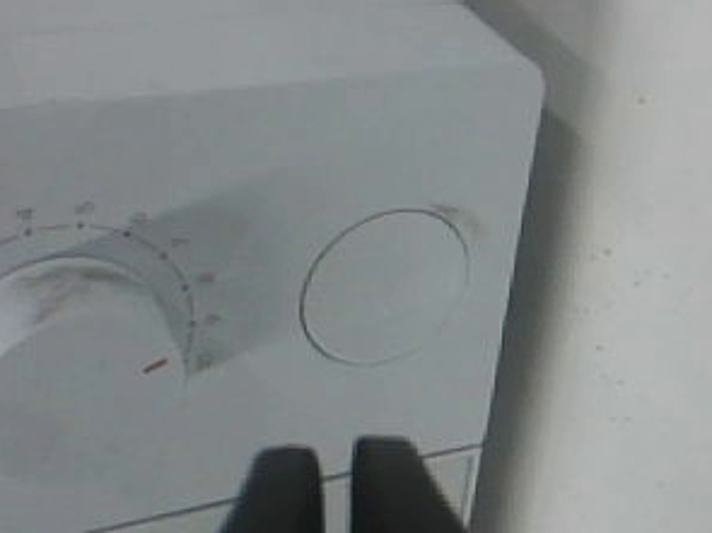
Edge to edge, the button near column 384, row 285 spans 1.3 inches.
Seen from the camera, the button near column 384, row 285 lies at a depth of 8.8 inches.
